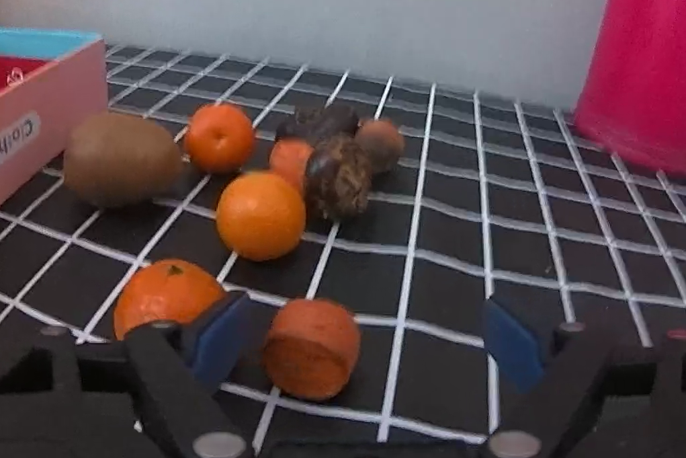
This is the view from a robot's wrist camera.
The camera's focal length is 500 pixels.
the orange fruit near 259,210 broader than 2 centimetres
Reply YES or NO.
YES
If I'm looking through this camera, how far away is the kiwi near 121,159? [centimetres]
Roughly 21.2 centimetres
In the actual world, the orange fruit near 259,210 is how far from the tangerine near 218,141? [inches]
Roughly 2.8 inches
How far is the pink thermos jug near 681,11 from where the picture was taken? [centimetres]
Roughly 31.1 centimetres
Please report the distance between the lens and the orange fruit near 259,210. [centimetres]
Roughly 20.1 centimetres
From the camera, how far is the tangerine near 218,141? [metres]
Roughly 0.254 metres
